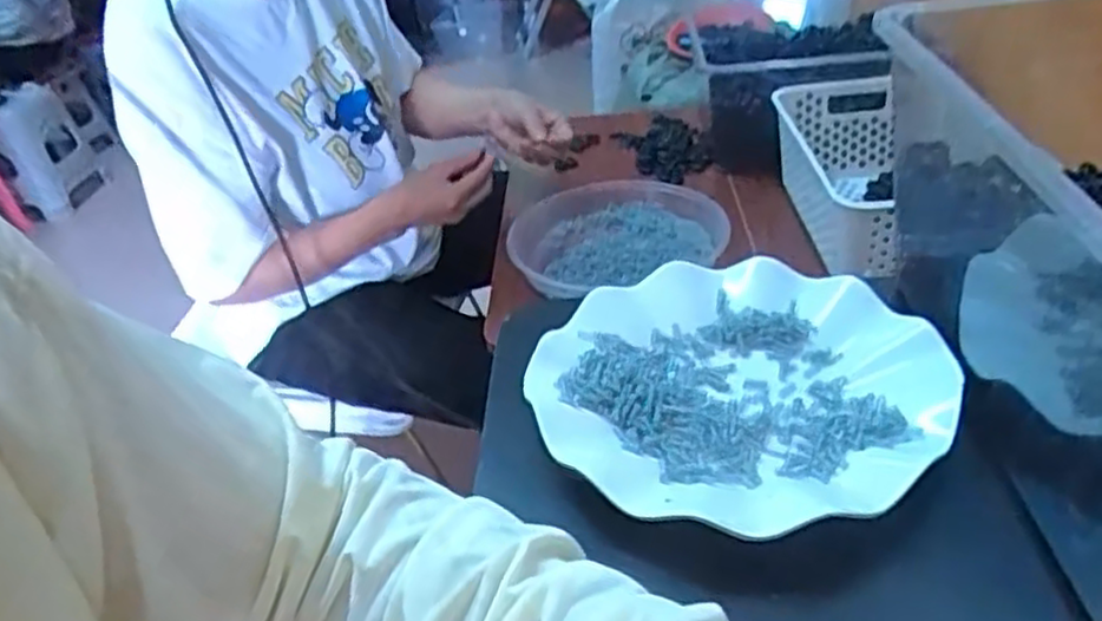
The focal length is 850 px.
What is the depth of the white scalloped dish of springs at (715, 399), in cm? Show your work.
Edge pixels: (531, 355), (955, 435)
Physical size ≈ 20.2 cm
Size in the image = √((955 − 531)² + (435 − 355)²) = 431 px
Depth = focal length × physical size / size in the image = 850 × 20.2 / 431 = 39.8 cm
